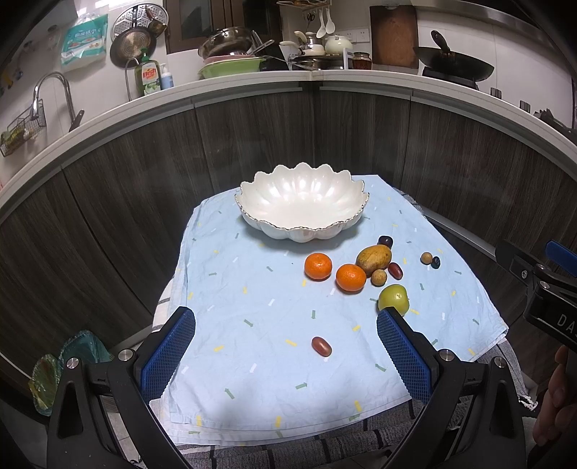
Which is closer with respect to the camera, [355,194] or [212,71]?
[355,194]

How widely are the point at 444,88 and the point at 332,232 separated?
466 mm

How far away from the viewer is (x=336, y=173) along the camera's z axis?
1.748 ft

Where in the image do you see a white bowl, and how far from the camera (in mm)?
(302, 207), 517 mm

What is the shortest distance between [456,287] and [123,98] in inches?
49.21

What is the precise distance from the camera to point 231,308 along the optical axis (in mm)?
323

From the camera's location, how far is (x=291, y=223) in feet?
1.559

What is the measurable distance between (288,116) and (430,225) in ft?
1.882

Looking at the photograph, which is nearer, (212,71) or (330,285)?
(330,285)

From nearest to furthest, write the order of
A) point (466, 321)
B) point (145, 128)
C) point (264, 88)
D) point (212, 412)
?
1. point (212, 412)
2. point (466, 321)
3. point (145, 128)
4. point (264, 88)

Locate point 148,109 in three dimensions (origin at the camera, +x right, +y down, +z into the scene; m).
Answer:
(-0.340, -0.338, 0.398)

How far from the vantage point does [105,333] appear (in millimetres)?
578

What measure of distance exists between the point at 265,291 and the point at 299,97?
68.1cm

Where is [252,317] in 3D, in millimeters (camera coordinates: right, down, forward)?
(-48, 106, 312)

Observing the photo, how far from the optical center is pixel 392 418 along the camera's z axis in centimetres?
18.1

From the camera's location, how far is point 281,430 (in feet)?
0.611

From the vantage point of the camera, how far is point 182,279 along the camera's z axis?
0.369 m

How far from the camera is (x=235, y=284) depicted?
36.1 centimetres

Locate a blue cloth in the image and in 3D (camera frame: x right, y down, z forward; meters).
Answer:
[252, 310], at (-0.048, 0.099, 0.320)
